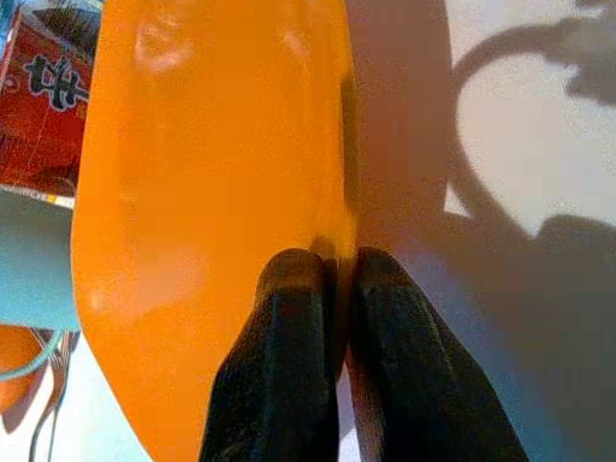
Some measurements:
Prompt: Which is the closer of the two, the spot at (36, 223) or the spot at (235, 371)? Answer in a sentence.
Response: The spot at (235, 371) is closer.

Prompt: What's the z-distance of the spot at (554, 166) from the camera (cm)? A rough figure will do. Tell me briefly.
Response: Estimated at 10 centimetres.

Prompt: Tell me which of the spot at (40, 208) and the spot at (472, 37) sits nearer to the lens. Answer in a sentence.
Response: The spot at (472, 37) is closer.

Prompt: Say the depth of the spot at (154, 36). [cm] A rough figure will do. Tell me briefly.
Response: 21 centimetres.

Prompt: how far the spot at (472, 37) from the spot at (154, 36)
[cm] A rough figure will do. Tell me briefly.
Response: Close to 15 centimetres.

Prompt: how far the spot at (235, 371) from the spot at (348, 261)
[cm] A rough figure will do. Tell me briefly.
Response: Roughly 3 centimetres.

